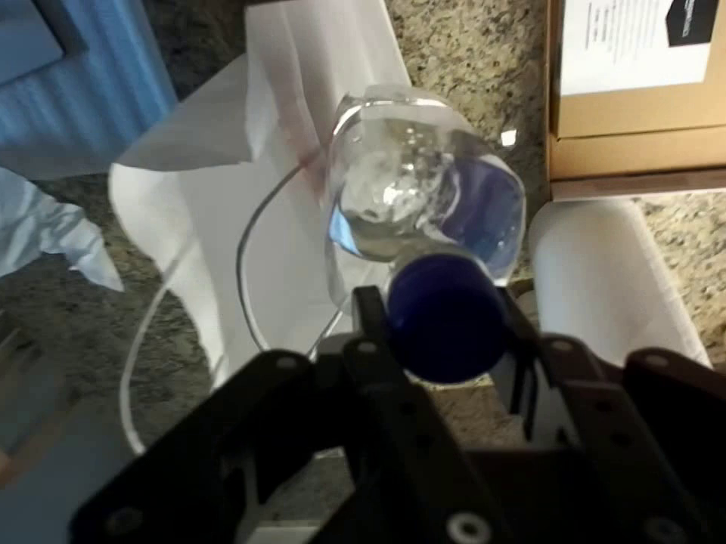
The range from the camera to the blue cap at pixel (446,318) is 0.140 m.
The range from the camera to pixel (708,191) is 0.597 m.
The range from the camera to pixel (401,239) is 0.189 m.
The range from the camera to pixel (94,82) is 0.521 m.
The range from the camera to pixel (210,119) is 0.311 m.
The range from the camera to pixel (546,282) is 0.589 m.
